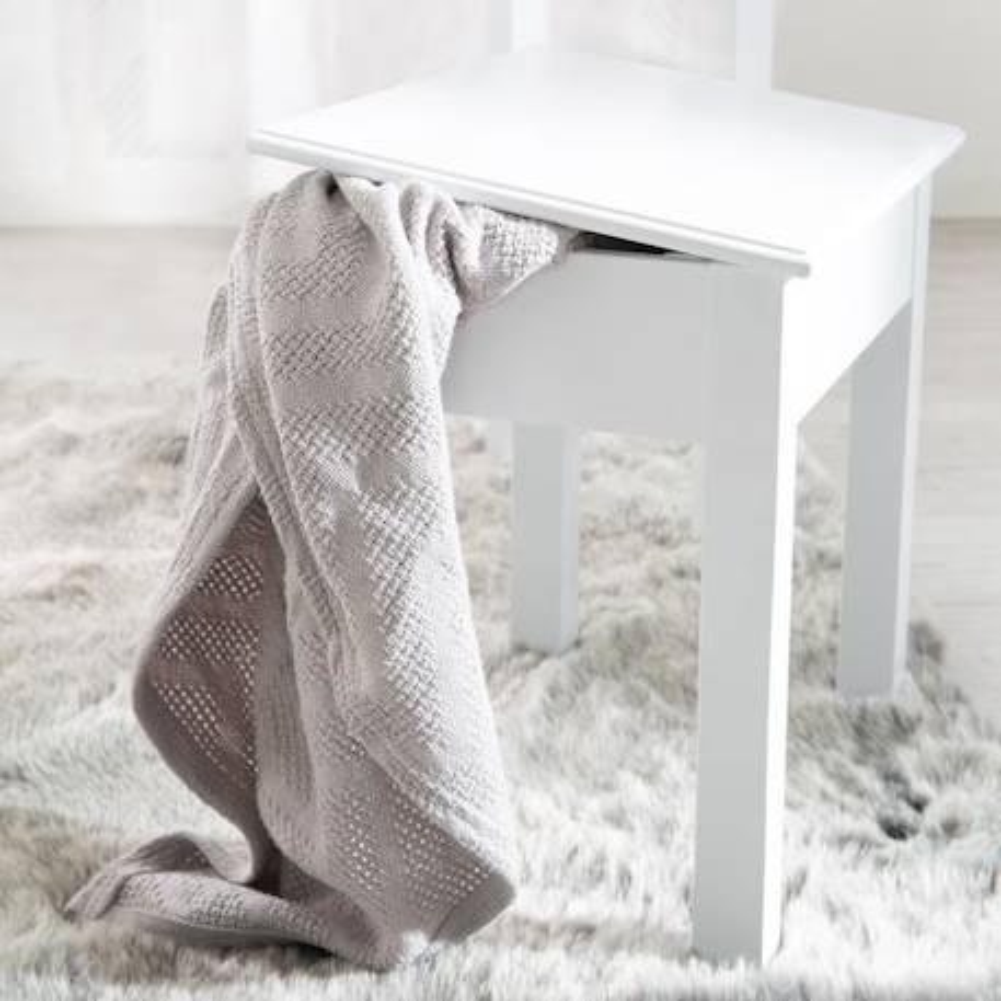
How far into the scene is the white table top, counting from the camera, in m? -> 1.60m
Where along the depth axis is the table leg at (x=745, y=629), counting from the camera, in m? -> 1.50m
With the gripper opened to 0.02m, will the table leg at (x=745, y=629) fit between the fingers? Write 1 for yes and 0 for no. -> 0
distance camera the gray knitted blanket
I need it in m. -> 1.47m
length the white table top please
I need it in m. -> 0.33m
